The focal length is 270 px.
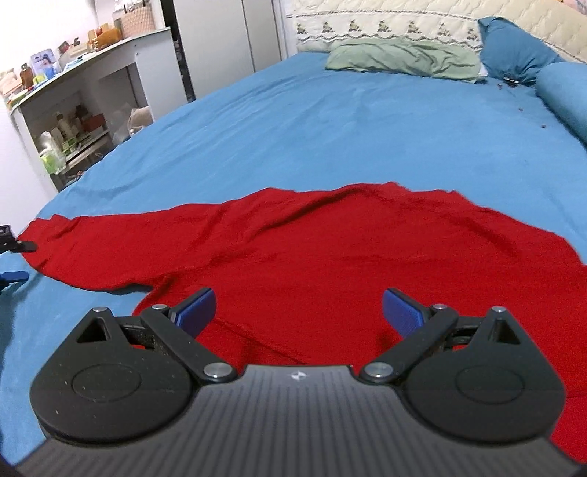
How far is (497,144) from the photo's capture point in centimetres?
43.4

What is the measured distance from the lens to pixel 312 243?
281 mm

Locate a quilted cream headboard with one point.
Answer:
[403,21]

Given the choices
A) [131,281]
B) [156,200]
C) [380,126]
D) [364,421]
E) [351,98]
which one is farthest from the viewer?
[351,98]

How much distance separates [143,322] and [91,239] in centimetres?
35.8

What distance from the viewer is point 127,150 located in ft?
1.782

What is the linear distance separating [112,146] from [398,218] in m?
1.051

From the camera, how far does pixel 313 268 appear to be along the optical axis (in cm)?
25.6

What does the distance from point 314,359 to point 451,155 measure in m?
0.410

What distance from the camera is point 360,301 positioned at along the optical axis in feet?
0.729

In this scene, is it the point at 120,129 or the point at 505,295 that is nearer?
the point at 505,295

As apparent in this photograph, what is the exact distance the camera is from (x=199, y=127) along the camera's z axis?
0.600 meters

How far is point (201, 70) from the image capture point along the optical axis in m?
0.872

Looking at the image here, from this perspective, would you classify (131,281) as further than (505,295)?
Yes

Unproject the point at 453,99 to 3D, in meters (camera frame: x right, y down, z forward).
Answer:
(0.471, -0.412, 0.655)

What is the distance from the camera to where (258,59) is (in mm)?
1203

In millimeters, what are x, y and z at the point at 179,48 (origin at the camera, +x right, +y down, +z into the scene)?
(-427, -674, 751)

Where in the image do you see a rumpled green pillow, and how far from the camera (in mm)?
(403, 57), 816 mm

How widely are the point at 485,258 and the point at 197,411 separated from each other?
28.4cm
